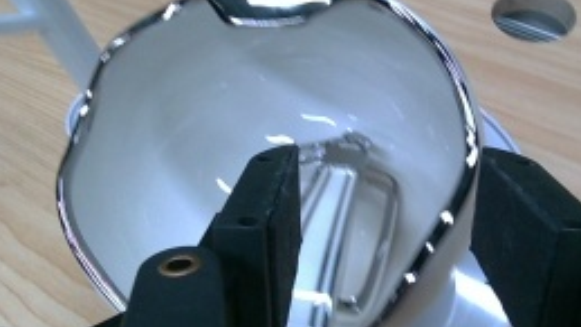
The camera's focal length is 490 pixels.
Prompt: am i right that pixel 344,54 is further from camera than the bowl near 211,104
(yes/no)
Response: no

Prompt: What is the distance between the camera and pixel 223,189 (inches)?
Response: I'd say 8.7 in.

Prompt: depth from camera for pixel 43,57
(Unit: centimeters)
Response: It's 34.8 cm away.

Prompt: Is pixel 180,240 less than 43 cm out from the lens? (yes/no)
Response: yes

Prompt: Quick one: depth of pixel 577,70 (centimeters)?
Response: Pixel 577,70 sits about 25.4 cm away.

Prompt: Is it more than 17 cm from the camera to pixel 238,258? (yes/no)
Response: no

